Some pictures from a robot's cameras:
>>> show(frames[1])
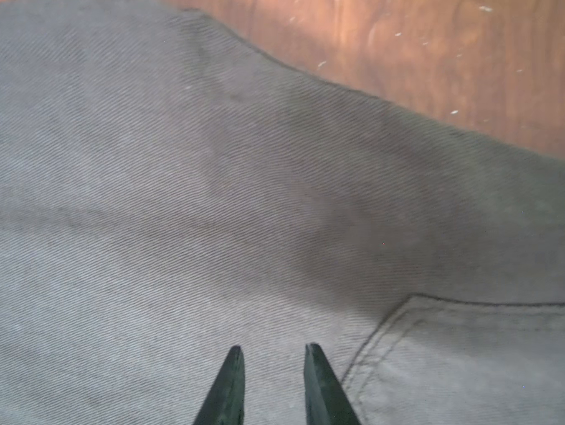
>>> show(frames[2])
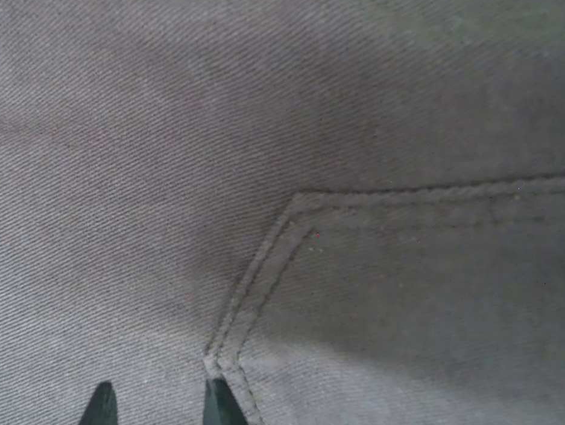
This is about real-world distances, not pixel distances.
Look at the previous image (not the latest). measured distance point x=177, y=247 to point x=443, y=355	0.133 m
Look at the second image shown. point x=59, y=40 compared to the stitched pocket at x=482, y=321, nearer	Point x=59, y=40
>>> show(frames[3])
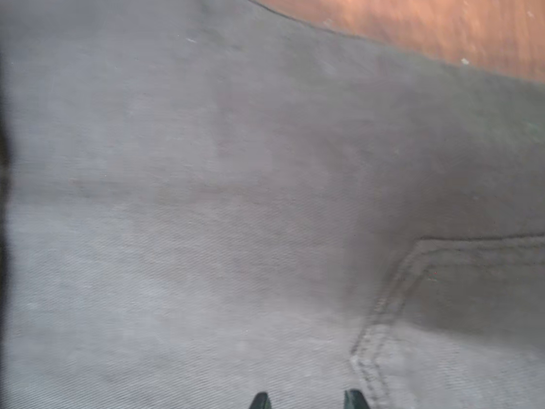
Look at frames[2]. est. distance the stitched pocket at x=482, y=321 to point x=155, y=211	0.103 m
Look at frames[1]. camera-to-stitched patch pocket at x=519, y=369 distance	0.128 m
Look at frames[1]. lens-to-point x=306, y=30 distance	0.128 m
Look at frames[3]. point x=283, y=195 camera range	0.154 m
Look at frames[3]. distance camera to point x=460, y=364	0.133 m
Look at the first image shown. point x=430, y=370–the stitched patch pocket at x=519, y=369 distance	0.036 m
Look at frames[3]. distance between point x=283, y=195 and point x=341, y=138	0.036 m
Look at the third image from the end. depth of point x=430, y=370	0.135 m
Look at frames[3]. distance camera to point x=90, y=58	0.183 m
